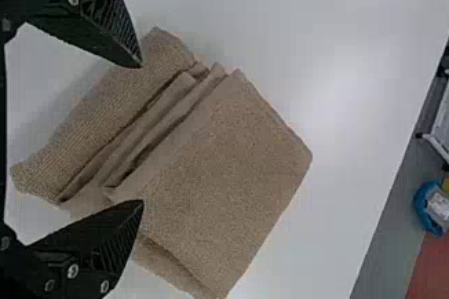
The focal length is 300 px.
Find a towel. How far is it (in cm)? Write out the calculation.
Location: (201, 155)
Edge pixels: (82, 101), (275, 221)
Size in the image = √((275 − 82)² + (221 − 101)²) = 227 px
Real size ≈ 20.3 cm
Depth = focal length × real size / size in the image = 300 × 20.3 / 227 = 26.8 cm
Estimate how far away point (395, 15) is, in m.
0.498
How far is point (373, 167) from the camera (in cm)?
45.5
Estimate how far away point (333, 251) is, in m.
0.408
